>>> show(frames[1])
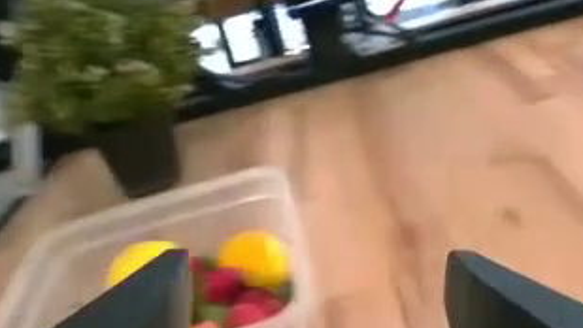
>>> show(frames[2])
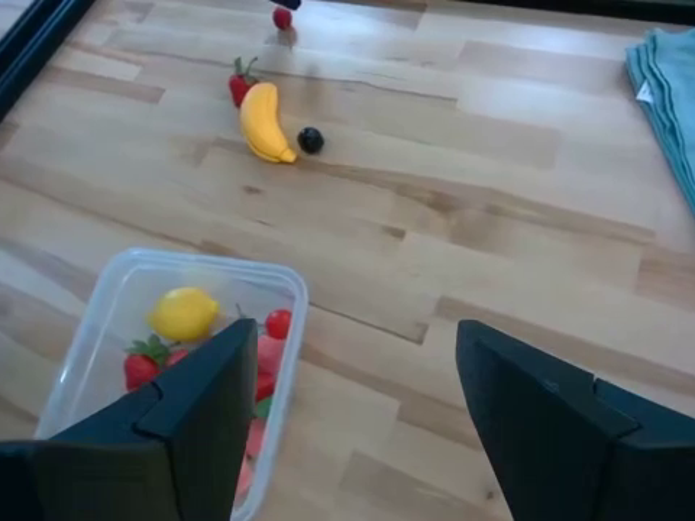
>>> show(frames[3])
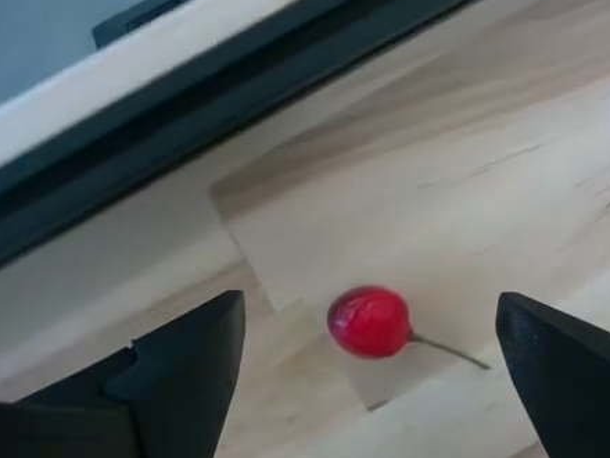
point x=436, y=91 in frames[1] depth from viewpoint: 631 mm
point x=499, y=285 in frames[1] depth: 90 mm
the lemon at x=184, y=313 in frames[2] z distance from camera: 359 mm
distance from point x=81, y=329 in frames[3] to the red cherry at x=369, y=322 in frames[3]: 89 mm
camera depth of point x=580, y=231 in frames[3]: 142 mm
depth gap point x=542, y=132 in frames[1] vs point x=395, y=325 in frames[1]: 152 mm
